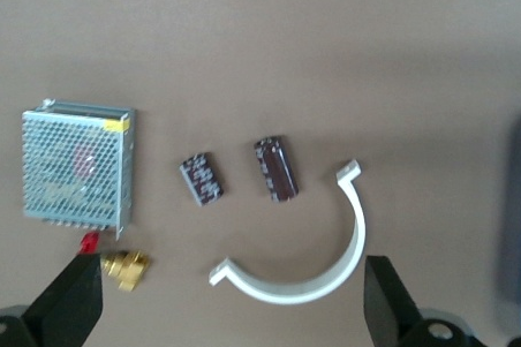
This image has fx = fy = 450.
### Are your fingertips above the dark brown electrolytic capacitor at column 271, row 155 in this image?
No.

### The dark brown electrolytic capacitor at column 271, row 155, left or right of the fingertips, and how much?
2.0 cm to the right.

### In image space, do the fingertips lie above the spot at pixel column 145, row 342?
Yes.

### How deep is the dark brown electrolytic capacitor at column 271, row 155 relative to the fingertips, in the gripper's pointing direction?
Around 28.2 cm.

